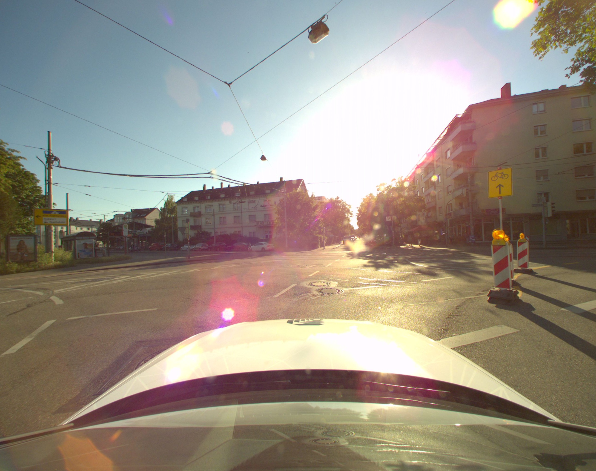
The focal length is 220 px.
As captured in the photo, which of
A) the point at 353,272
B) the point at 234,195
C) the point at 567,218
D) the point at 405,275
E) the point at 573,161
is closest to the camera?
the point at 405,275

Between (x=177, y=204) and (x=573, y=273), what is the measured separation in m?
72.6

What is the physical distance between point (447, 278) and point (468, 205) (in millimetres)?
30722

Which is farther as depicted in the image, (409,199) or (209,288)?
(409,199)

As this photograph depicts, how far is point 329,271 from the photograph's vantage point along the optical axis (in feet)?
31.7

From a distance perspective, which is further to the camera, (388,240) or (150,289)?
(388,240)

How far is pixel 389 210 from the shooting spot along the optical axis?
33.4 m

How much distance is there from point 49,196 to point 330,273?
144 feet

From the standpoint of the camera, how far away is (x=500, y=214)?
27.9 metres

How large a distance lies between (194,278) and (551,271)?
13.5 meters

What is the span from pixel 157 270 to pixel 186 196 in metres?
58.7

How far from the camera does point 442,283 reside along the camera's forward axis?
696 cm

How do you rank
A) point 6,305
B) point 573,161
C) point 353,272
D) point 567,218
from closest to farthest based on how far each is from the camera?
point 6,305, point 353,272, point 573,161, point 567,218

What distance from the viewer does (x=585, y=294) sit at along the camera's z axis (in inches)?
203

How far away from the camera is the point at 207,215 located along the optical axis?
6163 centimetres

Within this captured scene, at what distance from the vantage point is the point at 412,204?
31.5 meters

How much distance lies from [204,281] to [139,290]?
1842 mm

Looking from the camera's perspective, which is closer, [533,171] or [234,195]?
[533,171]

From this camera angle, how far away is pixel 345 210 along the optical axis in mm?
69256

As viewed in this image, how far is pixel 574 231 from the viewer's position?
27625 millimetres

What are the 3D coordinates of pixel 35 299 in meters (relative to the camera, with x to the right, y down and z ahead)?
(-7.09, 1.72, 5.93)

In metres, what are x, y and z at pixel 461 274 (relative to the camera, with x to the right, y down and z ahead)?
(5.75, 1.45, 8.03)

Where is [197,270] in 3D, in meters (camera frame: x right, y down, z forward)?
(-5.36, 1.85, 11.44)
